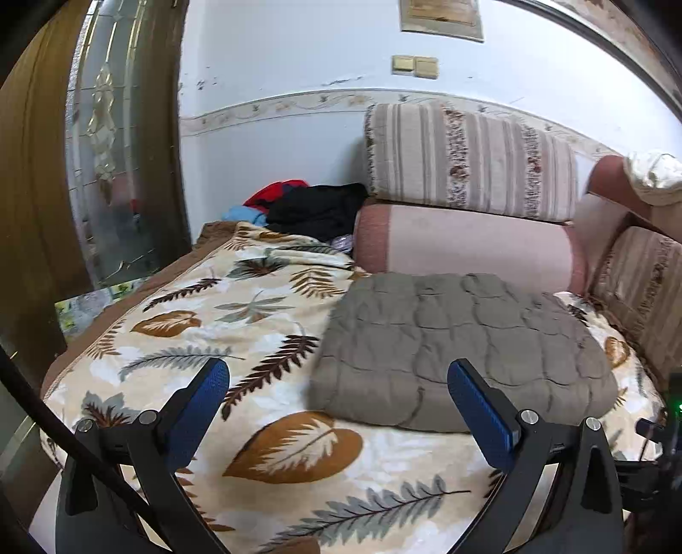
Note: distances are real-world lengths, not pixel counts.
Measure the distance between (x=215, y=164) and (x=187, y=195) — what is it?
20.0 cm

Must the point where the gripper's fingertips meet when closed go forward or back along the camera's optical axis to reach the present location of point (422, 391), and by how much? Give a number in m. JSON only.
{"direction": "forward", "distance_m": 0.146}

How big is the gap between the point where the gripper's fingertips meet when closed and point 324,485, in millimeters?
223

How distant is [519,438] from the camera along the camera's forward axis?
56 millimetres

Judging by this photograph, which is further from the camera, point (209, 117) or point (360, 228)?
point (209, 117)

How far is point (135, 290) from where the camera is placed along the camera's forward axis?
58.6cm

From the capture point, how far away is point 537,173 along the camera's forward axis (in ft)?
1.993

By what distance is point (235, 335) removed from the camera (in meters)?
0.447

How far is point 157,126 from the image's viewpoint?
0.803 metres

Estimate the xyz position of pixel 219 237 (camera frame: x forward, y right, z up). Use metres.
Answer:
(0.847, -0.422, 0.168)

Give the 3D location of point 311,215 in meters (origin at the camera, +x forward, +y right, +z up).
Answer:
(0.848, -0.092, 0.230)

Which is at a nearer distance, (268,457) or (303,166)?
(268,457)

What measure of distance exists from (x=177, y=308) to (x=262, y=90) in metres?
0.919

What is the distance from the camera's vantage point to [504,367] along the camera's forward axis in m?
0.276

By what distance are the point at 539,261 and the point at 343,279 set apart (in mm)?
605

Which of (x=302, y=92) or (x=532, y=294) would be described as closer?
(x=532, y=294)

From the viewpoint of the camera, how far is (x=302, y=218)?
0.852m

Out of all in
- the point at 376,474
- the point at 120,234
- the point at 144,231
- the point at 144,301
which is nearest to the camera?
the point at 376,474

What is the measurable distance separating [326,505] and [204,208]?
4.285 ft

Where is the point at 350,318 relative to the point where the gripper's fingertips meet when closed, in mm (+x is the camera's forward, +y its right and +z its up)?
(267, 16, -16)

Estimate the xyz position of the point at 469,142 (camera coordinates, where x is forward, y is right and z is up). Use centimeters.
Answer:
(62.8, 38.8, 42.5)

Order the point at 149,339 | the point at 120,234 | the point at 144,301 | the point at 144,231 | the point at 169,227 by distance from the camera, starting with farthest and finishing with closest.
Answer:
the point at 169,227, the point at 144,231, the point at 120,234, the point at 144,301, the point at 149,339

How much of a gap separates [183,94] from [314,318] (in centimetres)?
122.9

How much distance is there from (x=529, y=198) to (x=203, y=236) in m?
1.121

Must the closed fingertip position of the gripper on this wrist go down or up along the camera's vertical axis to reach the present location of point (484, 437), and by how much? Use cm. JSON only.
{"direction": "down", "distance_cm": 2.0}

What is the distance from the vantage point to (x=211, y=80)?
2.767 feet

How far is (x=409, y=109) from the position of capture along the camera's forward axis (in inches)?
24.66
